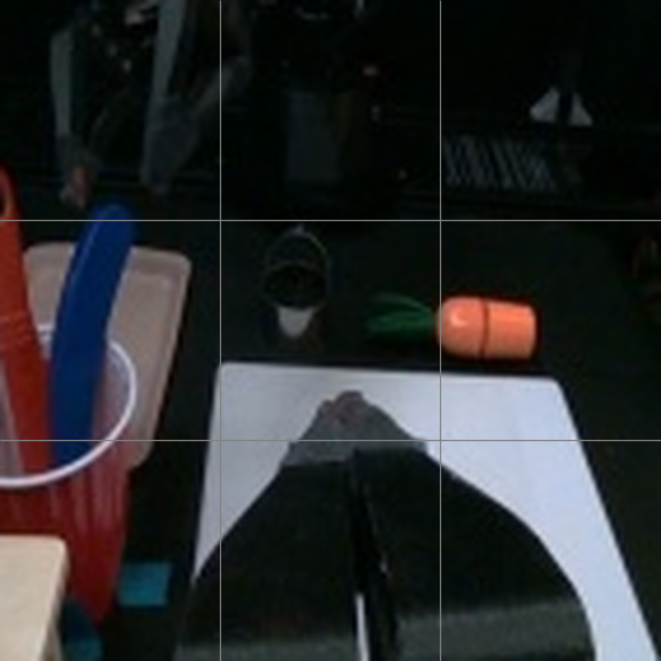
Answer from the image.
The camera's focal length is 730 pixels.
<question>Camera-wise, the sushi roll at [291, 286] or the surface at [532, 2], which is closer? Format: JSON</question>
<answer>{"value": "sushi roll at [291, 286]"}</answer>
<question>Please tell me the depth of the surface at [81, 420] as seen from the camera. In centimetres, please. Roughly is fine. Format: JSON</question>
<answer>{"value_cm": 38}</answer>
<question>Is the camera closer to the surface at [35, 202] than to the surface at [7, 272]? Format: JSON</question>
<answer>{"value": false}</answer>
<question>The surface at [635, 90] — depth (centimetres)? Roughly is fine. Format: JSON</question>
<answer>{"value_cm": 88}</answer>
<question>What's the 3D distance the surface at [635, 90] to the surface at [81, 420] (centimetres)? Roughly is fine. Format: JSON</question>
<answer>{"value_cm": 75}</answer>
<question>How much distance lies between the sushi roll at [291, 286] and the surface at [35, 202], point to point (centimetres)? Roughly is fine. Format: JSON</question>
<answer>{"value_cm": 29}</answer>
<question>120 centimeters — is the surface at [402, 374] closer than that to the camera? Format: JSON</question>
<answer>{"value": true}</answer>
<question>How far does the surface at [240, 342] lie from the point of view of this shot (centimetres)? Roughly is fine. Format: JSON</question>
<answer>{"value_cm": 60}</answer>
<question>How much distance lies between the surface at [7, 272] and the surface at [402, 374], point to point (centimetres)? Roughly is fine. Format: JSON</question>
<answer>{"value_cm": 32}</answer>
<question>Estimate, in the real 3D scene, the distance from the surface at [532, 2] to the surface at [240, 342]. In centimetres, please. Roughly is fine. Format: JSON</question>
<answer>{"value_cm": 52}</answer>
